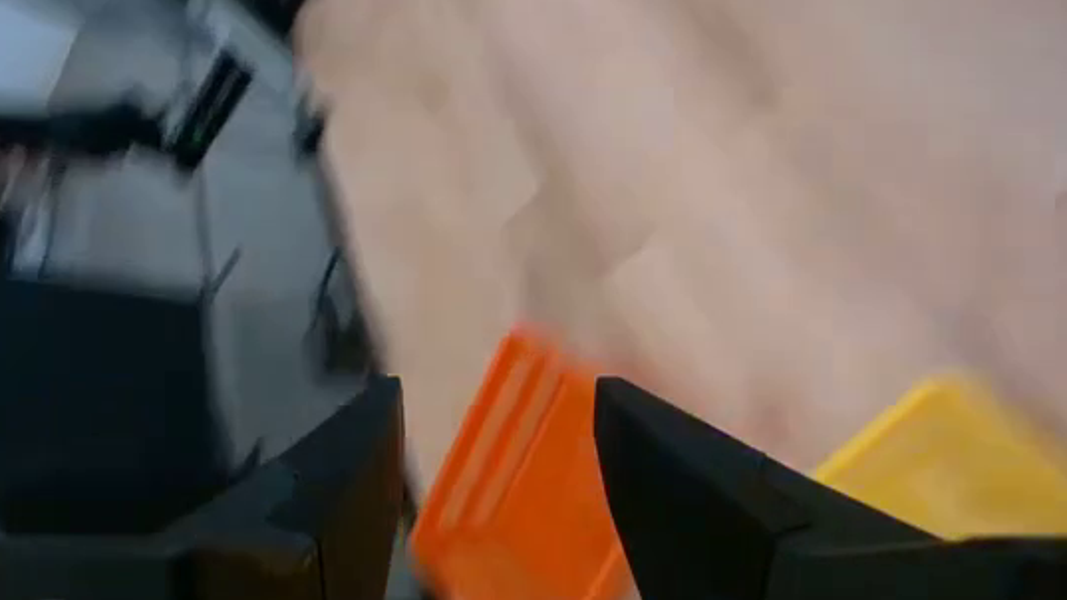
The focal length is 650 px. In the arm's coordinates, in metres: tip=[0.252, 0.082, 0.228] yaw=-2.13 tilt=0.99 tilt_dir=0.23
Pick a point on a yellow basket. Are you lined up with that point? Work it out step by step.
Yellow basket: pixel (952, 465)
Where the gripper would land if lowered vertically: (850, 434)
Error right in the image ~ 0.019 m
Error up in the image ~ -0.011 m
Image right, in the arm's axes = (cos(yaw), sin(yaw)) = (cos(-2.13), sin(-2.13)) = (-0.531, -0.848)
Image up, in the arm's axes = (-sin(yaw), cos(yaw)) = (0.848, -0.531)
Move = error right * image right + error up * image up = 0.019 * (-0.531, -0.848) + (-0.011) * (0.848, -0.531) = (-0.019, -0.010) m
Goal = tip + move = (0.252, 0.082) + (-0.019, -0.010) = (0.233, 0.072) m
Distance to move = sqrt((-0.019)**2 + (-0.010)**2) = 0.021 m
Lined up (within 0.02 m)? 0.021 >= 0.02, so no
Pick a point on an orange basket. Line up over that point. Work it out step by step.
Orange basket: pixel (515, 541)
Where the gripper would land if lowered vertically: (850, 434)
Error right in the image ~ -0.209 m
Error up in the image ~ -0.056 m
Image right, in the arm's axes = (cos(yaw), sin(yaw)) = (cos(-2.13), sin(-2.13)) = (-0.531, -0.848)
Image up, in the arm's axes = (-sin(yaw), cos(yaw)) = (0.848, -0.531)
Move = error right * image right + error up * image up = -0.209 * (-0.531, -0.848) + (-0.056) * (0.848, -0.531) = (0.063, 0.207) m
Goal = tip + move = (0.252, 0.082) + (0.063, 0.207) = (0.315, 0.289) m
Distance to move = sqrt(0.063**2 + 0.207**2) = 0.216 m
Already lined up (within 0.02 m)? 0.216 >= 0.02, so no
